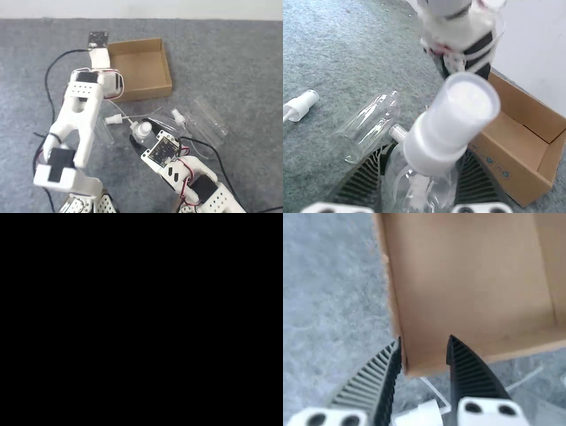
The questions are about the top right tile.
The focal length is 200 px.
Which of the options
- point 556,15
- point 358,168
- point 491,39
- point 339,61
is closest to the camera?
point 358,168

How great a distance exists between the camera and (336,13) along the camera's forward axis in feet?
1.57

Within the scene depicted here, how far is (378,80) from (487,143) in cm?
21.1

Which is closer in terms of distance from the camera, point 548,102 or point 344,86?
point 344,86

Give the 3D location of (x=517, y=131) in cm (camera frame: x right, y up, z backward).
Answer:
(14.8, -4.1, -33.5)

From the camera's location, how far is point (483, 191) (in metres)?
0.09

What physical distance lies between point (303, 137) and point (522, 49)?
450mm

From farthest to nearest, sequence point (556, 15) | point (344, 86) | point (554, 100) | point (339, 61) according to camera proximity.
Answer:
point (554, 100) → point (556, 15) → point (339, 61) → point (344, 86)

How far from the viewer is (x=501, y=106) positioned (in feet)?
1.16

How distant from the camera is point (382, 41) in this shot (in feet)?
1.45

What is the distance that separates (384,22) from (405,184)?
1.637 feet

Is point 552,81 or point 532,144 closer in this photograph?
point 532,144

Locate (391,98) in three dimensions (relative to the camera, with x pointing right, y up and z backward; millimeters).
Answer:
(-60, 13, -314)

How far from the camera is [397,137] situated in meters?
0.25

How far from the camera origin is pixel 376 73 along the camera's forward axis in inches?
13.84

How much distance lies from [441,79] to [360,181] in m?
0.32

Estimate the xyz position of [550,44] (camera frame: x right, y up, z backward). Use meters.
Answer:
(0.249, 0.127, -0.410)

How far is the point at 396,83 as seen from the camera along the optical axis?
1.142 feet

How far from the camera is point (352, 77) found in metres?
0.32

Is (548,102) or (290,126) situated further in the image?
(548,102)

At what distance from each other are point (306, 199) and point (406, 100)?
0.18 m

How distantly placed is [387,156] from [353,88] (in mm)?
219

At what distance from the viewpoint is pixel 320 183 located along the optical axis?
19.5 cm
